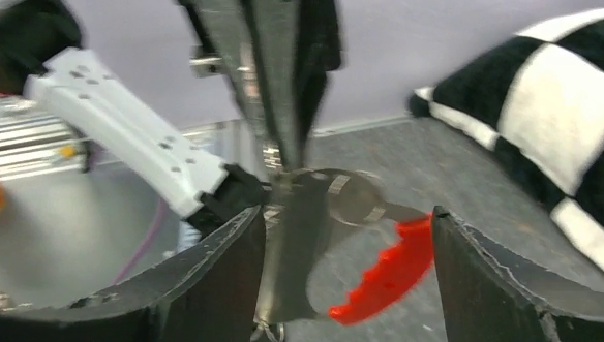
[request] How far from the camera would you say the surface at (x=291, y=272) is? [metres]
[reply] Maybe 0.193 m.
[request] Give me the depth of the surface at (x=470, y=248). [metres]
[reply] Looks like 0.101 m.
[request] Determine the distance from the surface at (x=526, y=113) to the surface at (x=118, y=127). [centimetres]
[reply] Just about 49.4 cm.
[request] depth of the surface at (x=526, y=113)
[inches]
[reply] 22.4 in, roughly.
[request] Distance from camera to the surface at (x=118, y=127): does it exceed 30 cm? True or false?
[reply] true
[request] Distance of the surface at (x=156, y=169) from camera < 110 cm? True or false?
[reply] true
